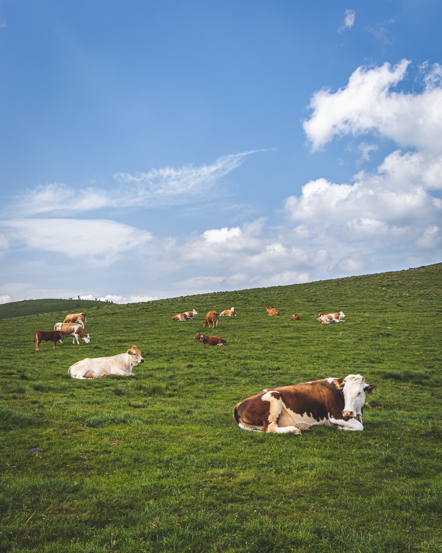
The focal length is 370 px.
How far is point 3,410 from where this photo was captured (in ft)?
28.6

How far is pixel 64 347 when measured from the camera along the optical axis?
79.8ft

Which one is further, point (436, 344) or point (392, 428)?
point (436, 344)

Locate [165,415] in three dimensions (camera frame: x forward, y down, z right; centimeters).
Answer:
(1009, 379, -152)

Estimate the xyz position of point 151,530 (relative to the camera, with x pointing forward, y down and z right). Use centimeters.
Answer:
(455, 313, -86)

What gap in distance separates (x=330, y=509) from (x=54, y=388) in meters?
10.9

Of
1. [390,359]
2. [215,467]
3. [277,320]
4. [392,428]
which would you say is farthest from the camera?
[277,320]

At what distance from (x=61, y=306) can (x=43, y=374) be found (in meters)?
59.2

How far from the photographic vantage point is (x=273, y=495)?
5566mm

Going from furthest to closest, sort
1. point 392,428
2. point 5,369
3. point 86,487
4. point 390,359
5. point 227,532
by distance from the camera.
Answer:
1. point 390,359
2. point 5,369
3. point 392,428
4. point 86,487
5. point 227,532

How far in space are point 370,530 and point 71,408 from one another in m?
8.07

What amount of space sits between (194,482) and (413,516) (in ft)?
10.4

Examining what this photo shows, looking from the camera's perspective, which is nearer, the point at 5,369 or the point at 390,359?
the point at 5,369

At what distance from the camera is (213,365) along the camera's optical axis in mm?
18359

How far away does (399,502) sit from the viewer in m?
5.39

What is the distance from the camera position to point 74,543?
432cm

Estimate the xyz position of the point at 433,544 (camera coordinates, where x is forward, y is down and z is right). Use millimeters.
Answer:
(4469, 3234, 2565)

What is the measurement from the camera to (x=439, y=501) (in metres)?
5.40

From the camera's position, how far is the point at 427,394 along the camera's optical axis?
13.8 metres

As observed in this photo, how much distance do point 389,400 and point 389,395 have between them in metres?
0.70

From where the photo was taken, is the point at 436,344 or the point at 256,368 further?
the point at 436,344

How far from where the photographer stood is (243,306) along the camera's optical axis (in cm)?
4175

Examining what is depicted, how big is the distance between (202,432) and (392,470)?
13.1 ft
